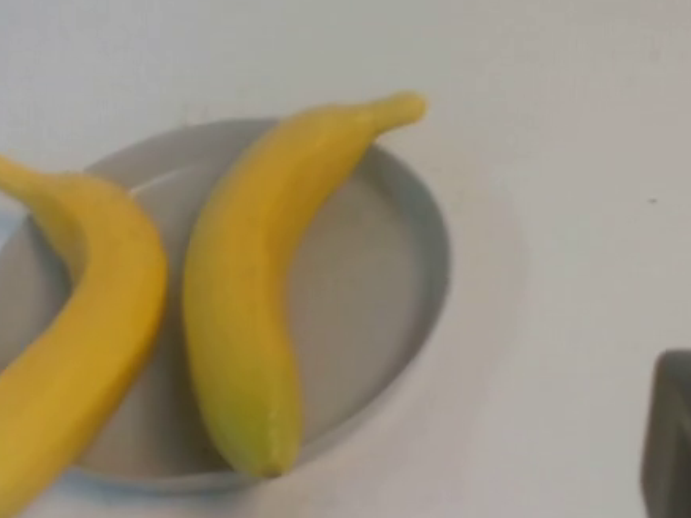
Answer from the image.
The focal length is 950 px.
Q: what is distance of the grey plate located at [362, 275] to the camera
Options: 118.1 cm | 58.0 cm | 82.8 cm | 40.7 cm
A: 40.7 cm
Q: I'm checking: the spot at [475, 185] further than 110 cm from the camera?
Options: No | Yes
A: No
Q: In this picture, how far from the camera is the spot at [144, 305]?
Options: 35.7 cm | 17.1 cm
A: 35.7 cm
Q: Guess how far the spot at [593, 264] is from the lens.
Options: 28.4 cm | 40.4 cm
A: 40.4 cm
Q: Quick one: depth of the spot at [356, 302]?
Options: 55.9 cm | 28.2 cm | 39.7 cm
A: 39.7 cm
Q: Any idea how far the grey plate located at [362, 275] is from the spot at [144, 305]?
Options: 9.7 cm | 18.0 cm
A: 9.7 cm
